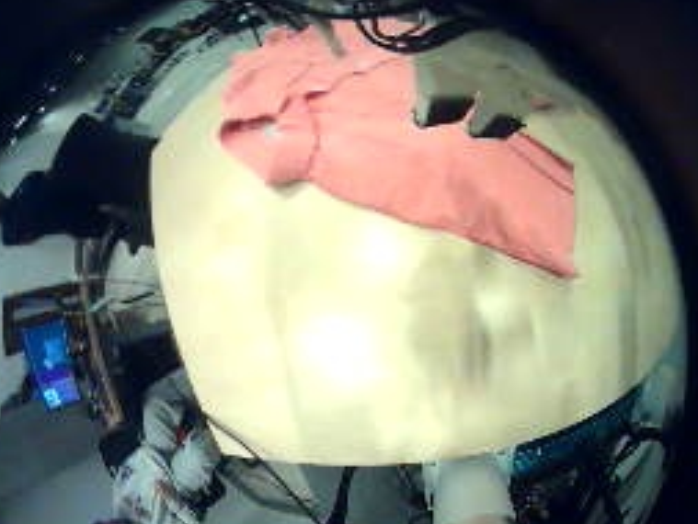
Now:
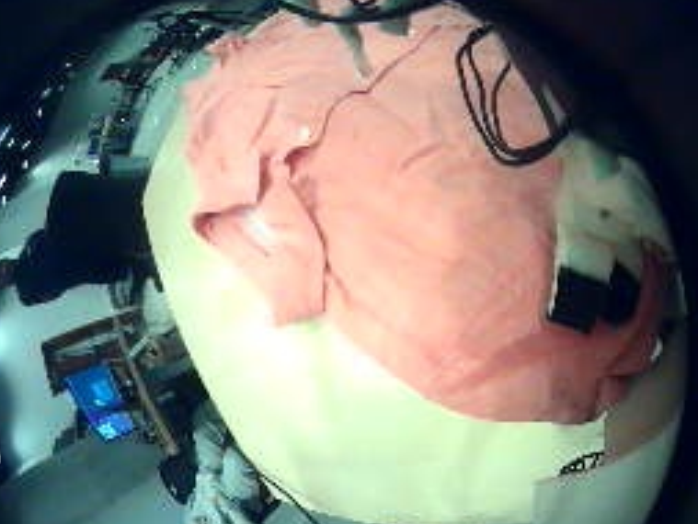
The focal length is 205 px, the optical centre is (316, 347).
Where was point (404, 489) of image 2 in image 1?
[357, 404]
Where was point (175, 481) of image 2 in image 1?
[115, 460]
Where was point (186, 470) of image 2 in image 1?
[128, 449]
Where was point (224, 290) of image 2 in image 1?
[222, 221]
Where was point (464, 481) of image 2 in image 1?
[413, 387]
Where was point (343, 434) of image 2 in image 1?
[306, 343]
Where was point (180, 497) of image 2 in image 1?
[119, 477]
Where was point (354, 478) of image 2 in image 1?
[310, 398]
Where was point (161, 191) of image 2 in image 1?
[179, 143]
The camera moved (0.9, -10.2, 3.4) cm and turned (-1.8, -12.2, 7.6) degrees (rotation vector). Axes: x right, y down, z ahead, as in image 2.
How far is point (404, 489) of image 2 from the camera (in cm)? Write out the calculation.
In image 1: (357, 404)
Lens distortion: too large to triangulate
Depth by eye ≈ 17.9 cm
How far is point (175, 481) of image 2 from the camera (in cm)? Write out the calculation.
In image 1: (115, 460)
Lens distortion: too large to triangulate
Depth by eye ≈ 117.5 cm
